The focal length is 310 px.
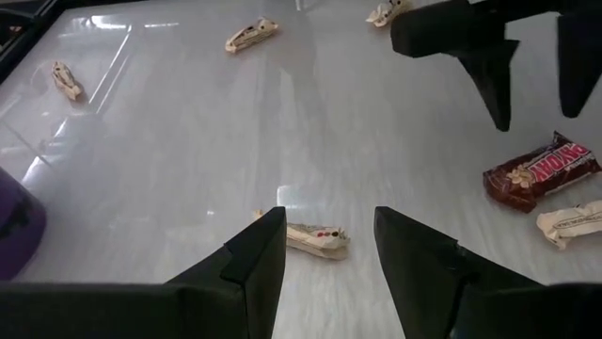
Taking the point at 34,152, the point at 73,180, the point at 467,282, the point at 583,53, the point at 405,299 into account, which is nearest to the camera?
the point at 467,282

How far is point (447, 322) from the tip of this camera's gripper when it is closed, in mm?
51

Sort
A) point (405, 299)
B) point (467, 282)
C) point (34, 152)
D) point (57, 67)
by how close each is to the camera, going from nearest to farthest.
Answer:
point (467, 282)
point (405, 299)
point (34, 152)
point (57, 67)

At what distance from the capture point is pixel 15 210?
0.761ft

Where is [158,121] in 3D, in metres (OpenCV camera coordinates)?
(-0.155, -0.055, 0.324)

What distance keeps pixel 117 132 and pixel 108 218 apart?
0.353 ft

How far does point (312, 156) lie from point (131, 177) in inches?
6.69

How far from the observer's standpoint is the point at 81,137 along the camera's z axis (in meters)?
0.321

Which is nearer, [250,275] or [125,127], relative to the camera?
[250,275]

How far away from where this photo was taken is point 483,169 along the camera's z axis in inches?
9.87

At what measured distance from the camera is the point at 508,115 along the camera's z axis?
222 millimetres

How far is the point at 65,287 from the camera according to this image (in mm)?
35

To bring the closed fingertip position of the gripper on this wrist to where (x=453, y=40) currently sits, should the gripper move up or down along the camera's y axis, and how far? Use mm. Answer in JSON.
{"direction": "up", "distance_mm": 99}

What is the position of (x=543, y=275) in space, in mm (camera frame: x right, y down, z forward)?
(158, 68, 199)

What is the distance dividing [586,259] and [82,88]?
1.699ft

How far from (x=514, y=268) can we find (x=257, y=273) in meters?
0.210

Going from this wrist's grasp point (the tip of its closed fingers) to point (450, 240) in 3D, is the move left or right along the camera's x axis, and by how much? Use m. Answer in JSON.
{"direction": "right", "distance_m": 0.028}

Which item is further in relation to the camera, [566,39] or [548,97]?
[548,97]

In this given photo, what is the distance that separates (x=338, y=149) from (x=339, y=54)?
0.482 feet

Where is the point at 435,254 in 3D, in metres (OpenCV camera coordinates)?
(0.030, 0.019, 0.070)

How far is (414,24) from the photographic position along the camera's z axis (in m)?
0.183

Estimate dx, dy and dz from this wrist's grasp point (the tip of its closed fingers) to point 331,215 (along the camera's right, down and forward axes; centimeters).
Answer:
(1.2, 1.4, 13.1)

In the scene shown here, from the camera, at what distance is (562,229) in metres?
0.199

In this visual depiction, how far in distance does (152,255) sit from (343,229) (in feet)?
0.487

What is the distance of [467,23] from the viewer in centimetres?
17.9

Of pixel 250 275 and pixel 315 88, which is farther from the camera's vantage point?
pixel 315 88

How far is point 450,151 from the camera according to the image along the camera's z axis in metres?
0.265
